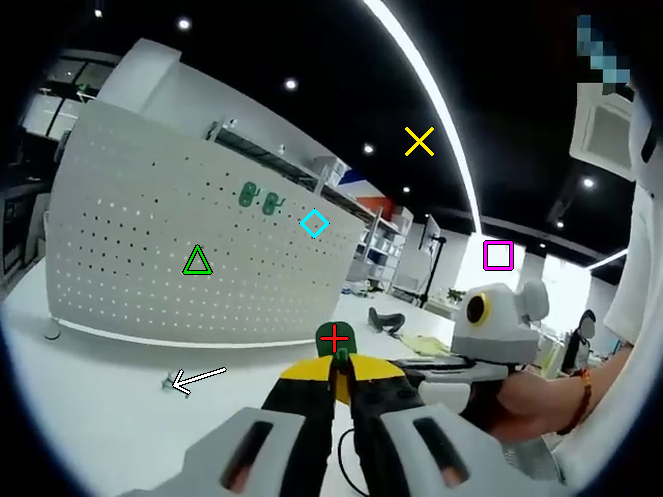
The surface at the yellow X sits 110.2 in from the camera.
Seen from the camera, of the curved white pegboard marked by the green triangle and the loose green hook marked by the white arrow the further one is the curved white pegboard.
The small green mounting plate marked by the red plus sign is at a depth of 5.3 in.
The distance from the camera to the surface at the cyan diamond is 19.1 in.
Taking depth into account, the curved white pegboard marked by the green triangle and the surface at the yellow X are 131.5 in apart.
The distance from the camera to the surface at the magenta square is 176.1 in.
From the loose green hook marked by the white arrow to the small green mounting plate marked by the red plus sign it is 11.8 in.
